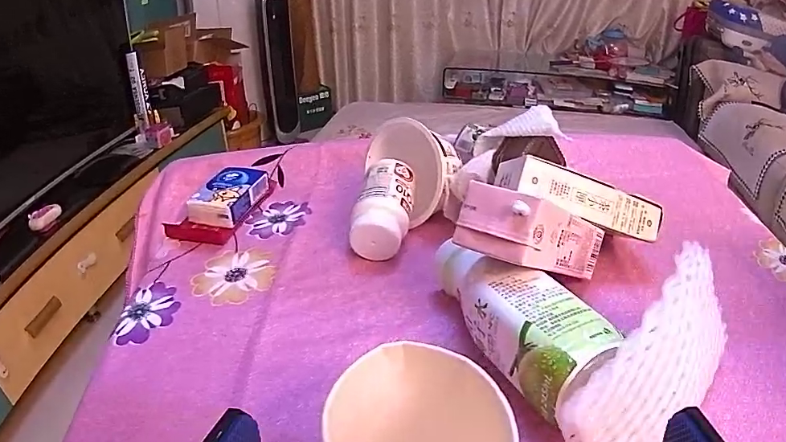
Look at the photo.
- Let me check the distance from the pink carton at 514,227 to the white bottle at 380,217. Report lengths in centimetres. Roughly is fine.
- 13 centimetres.
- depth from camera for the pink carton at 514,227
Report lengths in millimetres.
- 260 millimetres.
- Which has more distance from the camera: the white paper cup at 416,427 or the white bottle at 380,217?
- The white bottle.
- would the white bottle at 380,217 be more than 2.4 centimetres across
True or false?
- True.
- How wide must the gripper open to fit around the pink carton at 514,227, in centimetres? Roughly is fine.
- 4 centimetres.
